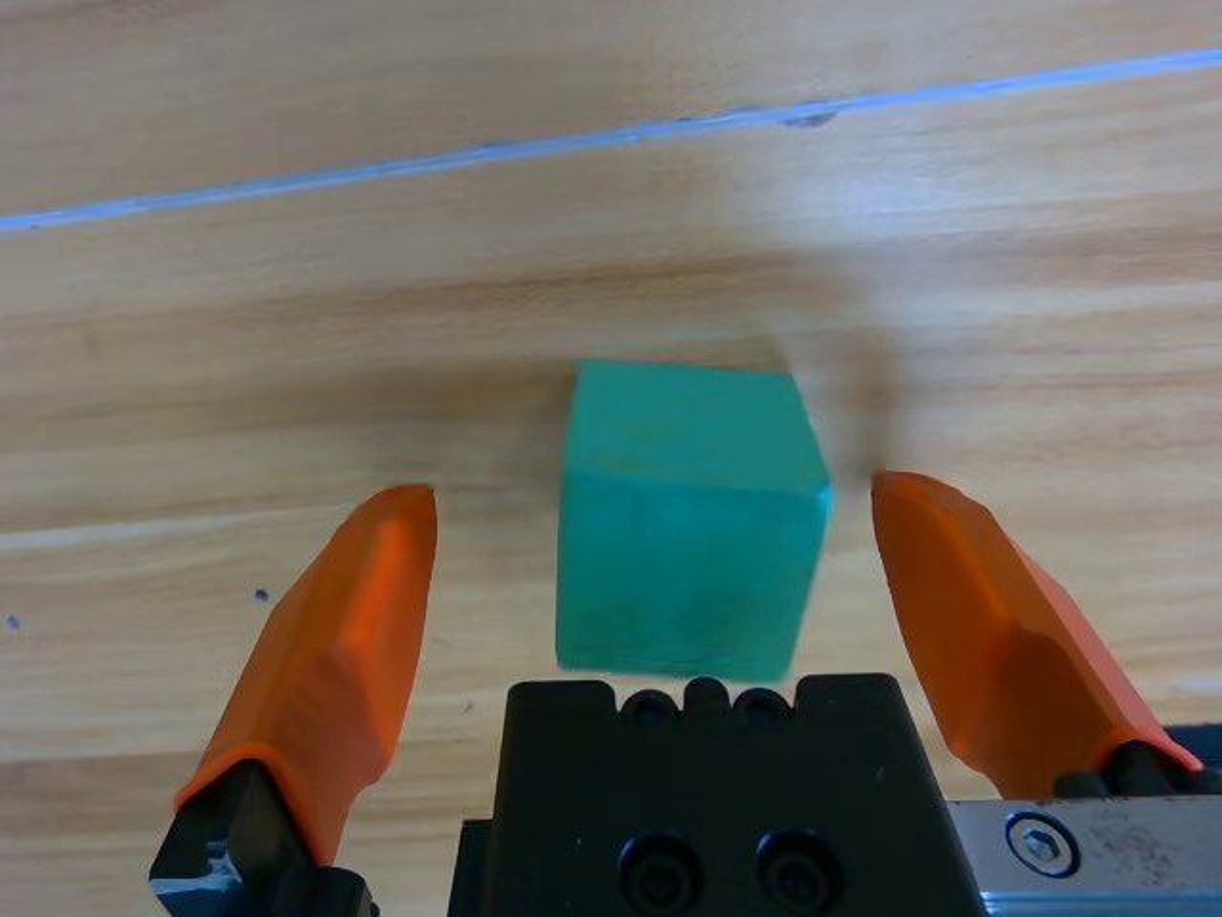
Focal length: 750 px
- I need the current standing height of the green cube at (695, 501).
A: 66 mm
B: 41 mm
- B
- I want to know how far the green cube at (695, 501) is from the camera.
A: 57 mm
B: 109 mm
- B
